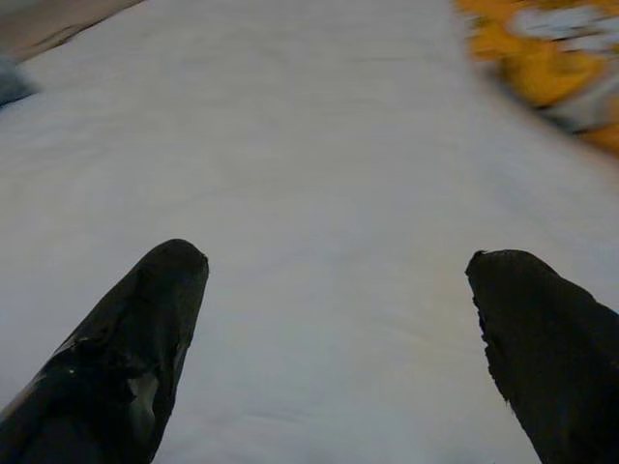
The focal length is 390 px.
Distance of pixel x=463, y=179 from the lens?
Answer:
Around 38.9 cm
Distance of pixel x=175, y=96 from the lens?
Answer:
Around 56.2 cm
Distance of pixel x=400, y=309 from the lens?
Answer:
Around 28.7 cm
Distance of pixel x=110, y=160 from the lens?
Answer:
Around 45.0 cm
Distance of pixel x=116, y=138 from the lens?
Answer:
Around 48.5 cm
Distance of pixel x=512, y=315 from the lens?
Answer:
Around 8.3 cm
